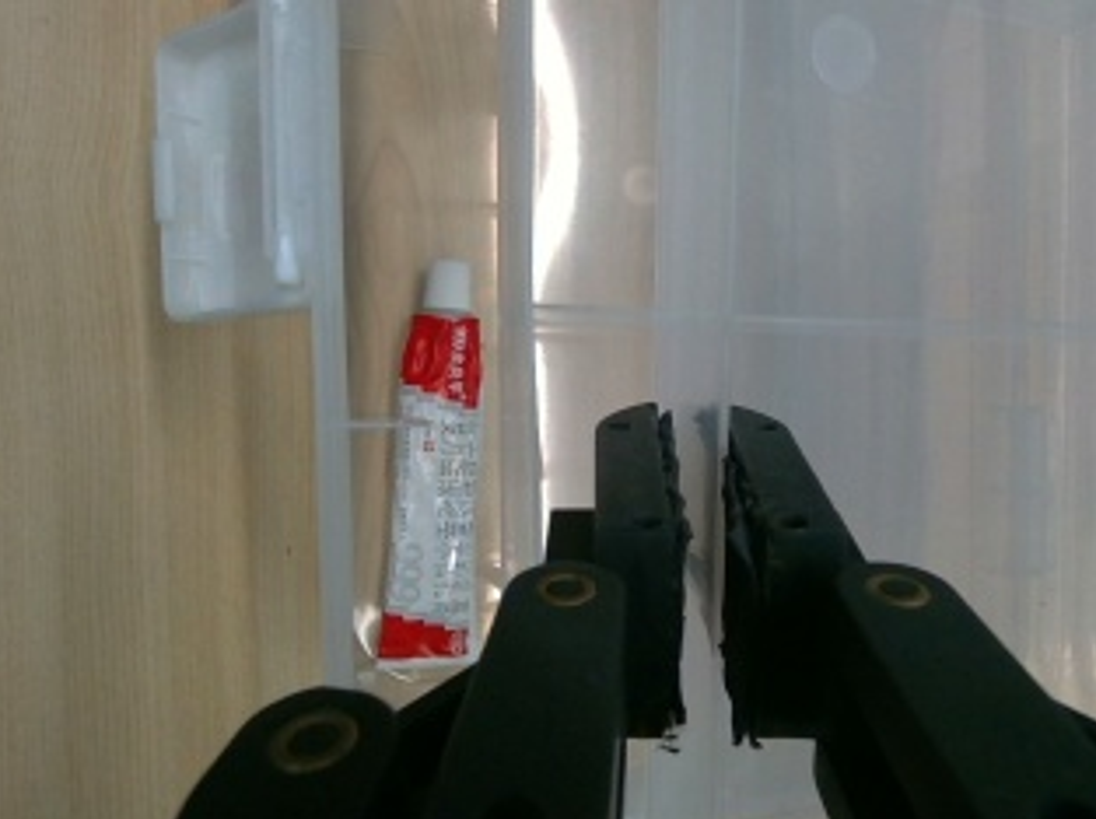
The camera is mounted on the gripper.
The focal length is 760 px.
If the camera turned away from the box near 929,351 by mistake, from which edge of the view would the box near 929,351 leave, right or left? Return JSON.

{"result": "right"}

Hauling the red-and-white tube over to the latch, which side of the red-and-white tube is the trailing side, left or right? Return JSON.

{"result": "right"}

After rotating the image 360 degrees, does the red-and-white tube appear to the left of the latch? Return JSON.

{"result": "no"}

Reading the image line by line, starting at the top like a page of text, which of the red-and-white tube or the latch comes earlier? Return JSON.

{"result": "the latch"}

